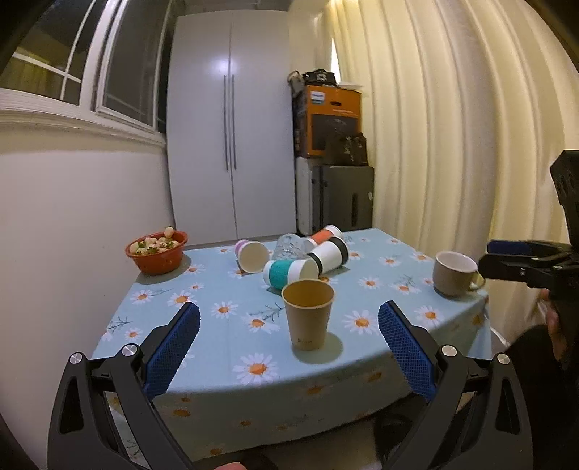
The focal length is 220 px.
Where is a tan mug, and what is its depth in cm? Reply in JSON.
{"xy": [455, 270], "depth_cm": 34.1}
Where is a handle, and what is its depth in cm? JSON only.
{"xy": [224, 75], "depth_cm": 134.3}
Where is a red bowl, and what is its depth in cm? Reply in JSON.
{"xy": [155, 263], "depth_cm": 47.4}
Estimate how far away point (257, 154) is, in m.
1.643
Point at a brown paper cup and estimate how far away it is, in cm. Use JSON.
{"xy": [308, 299], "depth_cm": 31.6}
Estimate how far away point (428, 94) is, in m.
0.770
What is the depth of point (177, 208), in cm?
161.1
